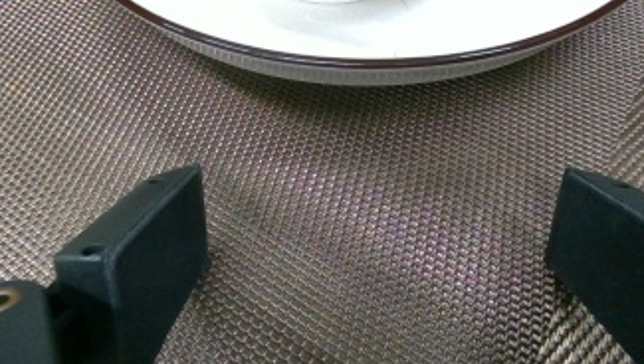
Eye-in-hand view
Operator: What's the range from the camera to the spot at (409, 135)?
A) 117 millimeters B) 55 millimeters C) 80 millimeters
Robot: A
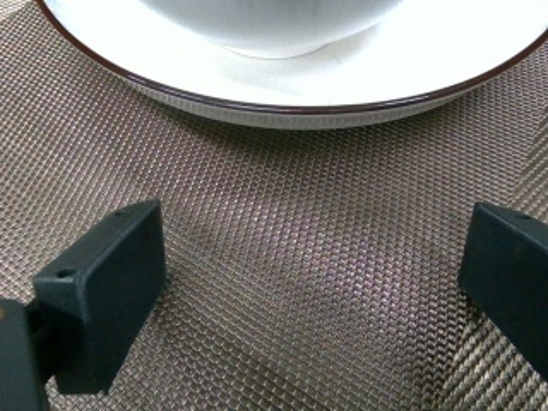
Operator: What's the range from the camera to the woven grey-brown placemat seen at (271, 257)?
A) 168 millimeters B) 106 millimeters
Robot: B
